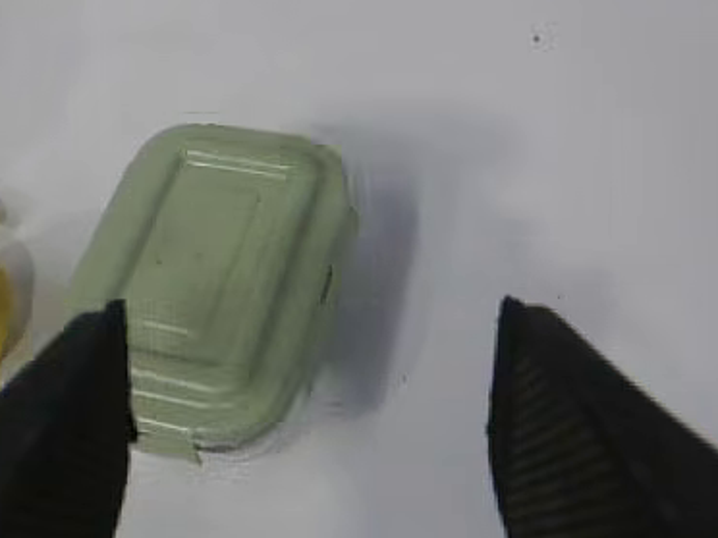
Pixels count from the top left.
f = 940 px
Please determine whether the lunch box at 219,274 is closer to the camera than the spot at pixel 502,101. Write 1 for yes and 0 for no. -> 1
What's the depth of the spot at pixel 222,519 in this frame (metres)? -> 0.389 m.
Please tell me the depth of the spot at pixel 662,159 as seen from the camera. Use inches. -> 18.4 in.
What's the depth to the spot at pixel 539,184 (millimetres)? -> 465 mm.
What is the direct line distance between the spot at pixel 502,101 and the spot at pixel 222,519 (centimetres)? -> 25.1 cm.
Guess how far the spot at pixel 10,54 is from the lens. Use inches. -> 21.3 in.
